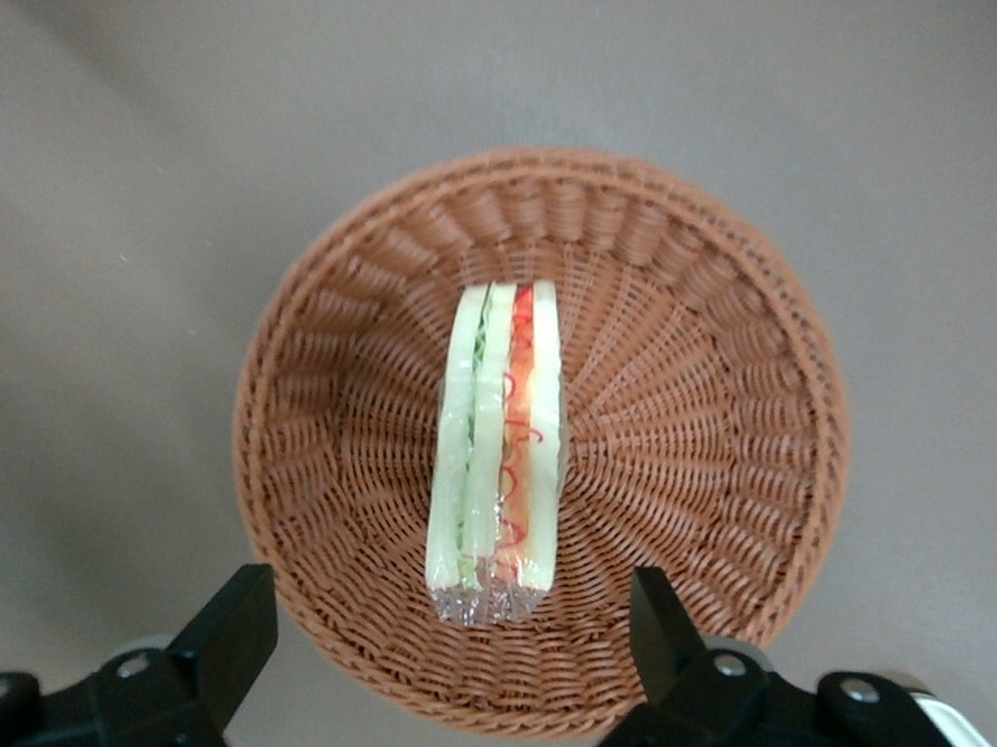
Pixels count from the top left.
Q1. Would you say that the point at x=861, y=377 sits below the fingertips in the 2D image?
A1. No

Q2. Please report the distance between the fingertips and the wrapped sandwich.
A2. Approximately 8.0 cm

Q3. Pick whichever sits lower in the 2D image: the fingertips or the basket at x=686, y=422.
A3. The fingertips

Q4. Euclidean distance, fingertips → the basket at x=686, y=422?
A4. Approximately 19.3 cm

